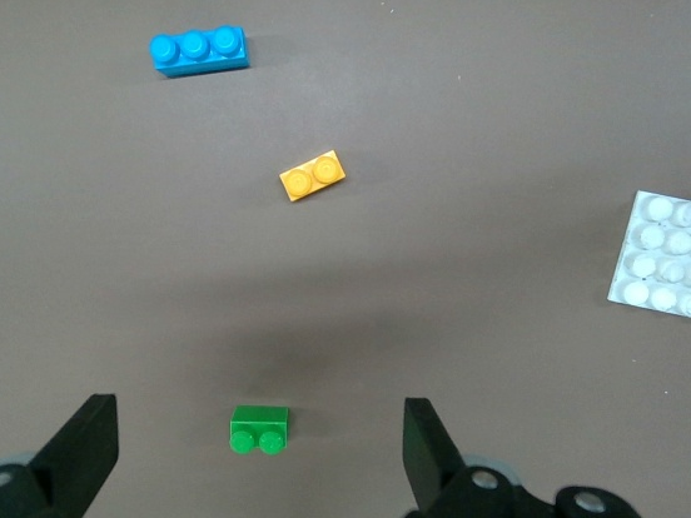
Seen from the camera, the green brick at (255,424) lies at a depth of 53.0 centimeters.
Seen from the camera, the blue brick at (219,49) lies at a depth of 47.9 centimeters.
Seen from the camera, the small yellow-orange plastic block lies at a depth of 49.6 centimeters.
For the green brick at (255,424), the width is 6.1 centimeters.
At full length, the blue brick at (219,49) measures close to 9.3 centimeters.
